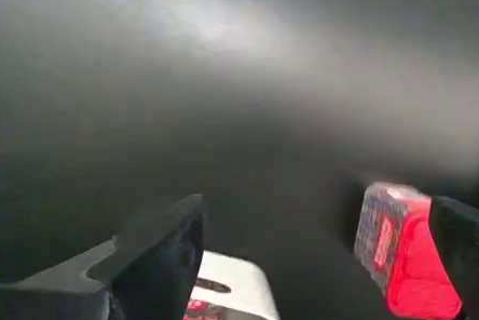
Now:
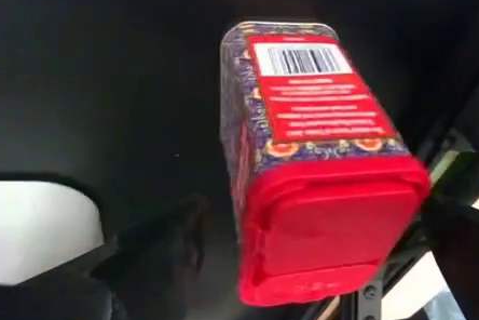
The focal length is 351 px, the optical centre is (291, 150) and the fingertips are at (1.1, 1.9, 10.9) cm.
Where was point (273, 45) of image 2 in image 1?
[393, 188]
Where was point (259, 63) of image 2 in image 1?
[389, 193]
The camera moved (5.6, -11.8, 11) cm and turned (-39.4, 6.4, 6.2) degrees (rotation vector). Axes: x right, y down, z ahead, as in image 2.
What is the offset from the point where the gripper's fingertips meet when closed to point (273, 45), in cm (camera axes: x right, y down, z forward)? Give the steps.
Same point in image 1: (393, 188)
Lens distortion: small
With the camera's turn undone = (393, 188) rotated by (39.4, -6.4, -6.2) degrees = (355, -89)
Shift in y = -89 - 45 = -134 px
Pixels from centre = -89 - 150 = -239 px
Depth = (focal length * move down - pixels from centre * move ahead) / shift = (351 * (-11.8) - (-239) * 11) / (-134) = (-4141.8 - (-2629)) / (-134) = -1512.8 / (-134) = 11.3 cm
Right of the camera = (x - centre x) * depth / focal length = (273 - 291) * 11.3 / 351 = -0.6 cm
Down from the camera = (y - centre y) * depth / focal length = (45 - 150) * 11.3 / 351 = -3.4 cm
Offset = (right, down, depth) - fingertips = (-0.6, -3.4, 11.3) - (1.1, 1.9, 10.9) = (-1.7, -5.3, 0.4) cm
Between the fingers? no
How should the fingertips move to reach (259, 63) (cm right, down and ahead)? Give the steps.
Same point in image 1: (389, 193)
Lens distortion: small
With the camera's turn undone = (389, 193) rotated by (39.4, -6.4, -6.2) degrees = (350, -82)
Shift in y = -82 - 63 = -145 px
Pixels from centre = -82 - 150 = -232 px
Depth = (focal length * move down - pixels from centre * move ahead) / shift = (351 * (-11.8) - (-232) * 11) / (-145) = (-4141.8 - (-2552)) / (-145) = -1589.8 / (-145) = 11.0 cm
Right of the camera = (x - centre x) * depth / focal length = (259 - 291) * 11.0 / 351 = -1.0 cm
Down from the camera = (y - centre y) * depth / focal length = (63 - 150) * 11.0 / 351 = -2.7 cm
Offset = (right, down, depth) - fingertips = (-1.0, -2.7, 11.0) - (1.1, 1.9, 10.9) = (-2.1, -4.6, 0.1) cm
Between the fingers? no
